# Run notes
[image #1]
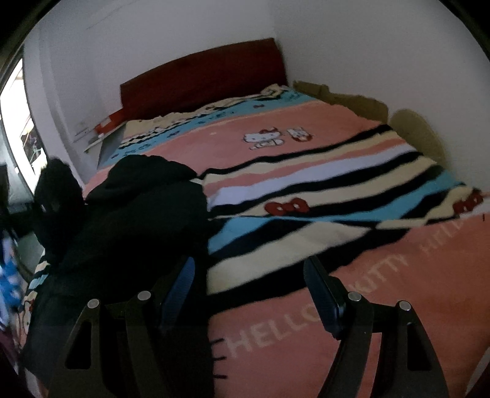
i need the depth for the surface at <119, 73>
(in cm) 110.4
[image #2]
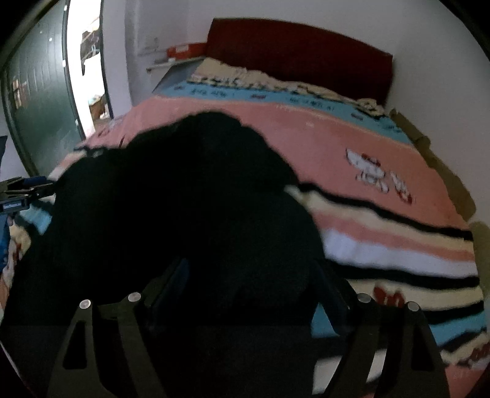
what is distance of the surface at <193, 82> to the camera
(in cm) 99.7
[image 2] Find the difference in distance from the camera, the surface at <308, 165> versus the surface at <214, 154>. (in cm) 17.4
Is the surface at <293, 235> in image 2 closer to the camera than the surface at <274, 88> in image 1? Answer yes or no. yes
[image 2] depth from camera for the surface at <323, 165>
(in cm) 47.6
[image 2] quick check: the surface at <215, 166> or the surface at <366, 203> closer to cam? surface at <215, 166>
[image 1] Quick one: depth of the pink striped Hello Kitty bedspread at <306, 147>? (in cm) 52.7
